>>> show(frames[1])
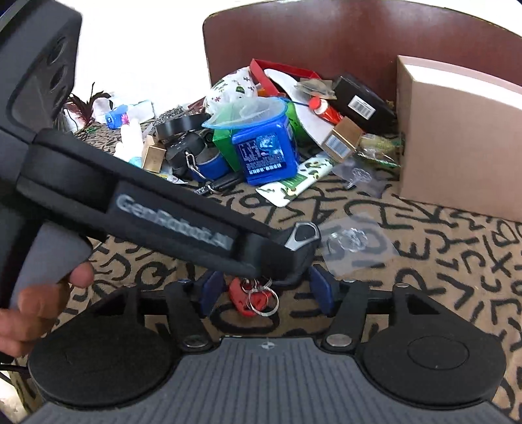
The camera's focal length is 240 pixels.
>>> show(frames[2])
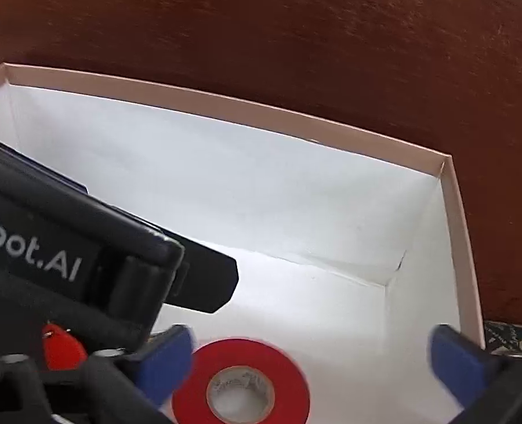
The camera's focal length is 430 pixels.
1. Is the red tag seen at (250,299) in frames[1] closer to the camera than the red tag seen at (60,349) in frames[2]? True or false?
True
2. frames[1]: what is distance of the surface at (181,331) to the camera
6.1 cm
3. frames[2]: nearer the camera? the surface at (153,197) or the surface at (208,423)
The surface at (208,423)
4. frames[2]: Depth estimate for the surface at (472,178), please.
24.0 cm
